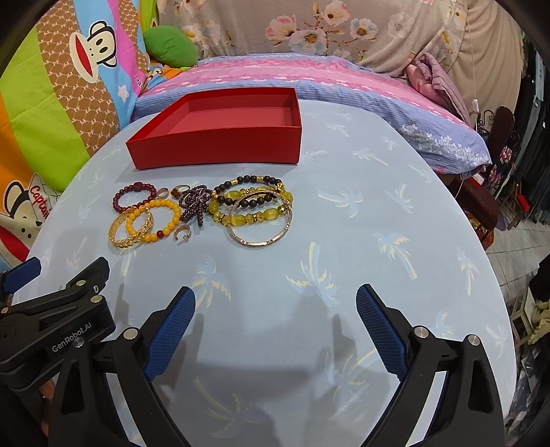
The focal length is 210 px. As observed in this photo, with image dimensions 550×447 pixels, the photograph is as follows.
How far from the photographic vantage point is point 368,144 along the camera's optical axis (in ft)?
1.01

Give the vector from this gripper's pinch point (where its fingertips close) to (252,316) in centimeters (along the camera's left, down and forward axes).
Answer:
(1.8, 2.5, 1.6)

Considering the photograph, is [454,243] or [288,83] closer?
[454,243]

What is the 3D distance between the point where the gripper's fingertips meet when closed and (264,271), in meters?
0.04

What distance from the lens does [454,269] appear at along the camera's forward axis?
0.16 meters

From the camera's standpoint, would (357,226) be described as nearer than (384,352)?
No

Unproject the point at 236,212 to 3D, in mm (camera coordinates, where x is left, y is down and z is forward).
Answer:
(40, -19, 211)

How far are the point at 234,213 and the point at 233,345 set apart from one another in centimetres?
12.6

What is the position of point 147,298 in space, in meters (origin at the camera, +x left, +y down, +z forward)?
(0.107, 0.056, 0.148)

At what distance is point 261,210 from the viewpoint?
0.701 feet

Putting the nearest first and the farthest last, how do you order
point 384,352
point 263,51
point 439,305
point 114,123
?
point 384,352
point 439,305
point 114,123
point 263,51

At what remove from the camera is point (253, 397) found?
107 mm

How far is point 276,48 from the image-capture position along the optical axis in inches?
36.07

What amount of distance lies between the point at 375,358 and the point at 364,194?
175 mm

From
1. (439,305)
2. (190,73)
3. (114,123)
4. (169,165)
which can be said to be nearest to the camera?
(439,305)

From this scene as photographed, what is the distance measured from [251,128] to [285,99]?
24.4 centimetres

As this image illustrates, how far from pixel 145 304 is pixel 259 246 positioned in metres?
0.11

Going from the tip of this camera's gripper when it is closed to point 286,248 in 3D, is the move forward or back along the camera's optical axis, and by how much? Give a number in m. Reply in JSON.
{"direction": "forward", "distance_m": 0.054}

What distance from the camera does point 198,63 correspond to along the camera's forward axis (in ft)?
2.76

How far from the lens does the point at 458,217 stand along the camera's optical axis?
213 millimetres

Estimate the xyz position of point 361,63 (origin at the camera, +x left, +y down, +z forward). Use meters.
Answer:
(-0.521, -1.023, 0.922)

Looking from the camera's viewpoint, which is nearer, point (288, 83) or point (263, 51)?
point (288, 83)

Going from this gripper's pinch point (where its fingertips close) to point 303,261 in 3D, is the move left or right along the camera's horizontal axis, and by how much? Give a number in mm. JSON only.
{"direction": "right", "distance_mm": 22}

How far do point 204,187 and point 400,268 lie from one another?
21.6 centimetres

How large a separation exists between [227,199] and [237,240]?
0.155 feet

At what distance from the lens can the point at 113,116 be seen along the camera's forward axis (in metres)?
0.36

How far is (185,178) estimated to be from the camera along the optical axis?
0.24 m
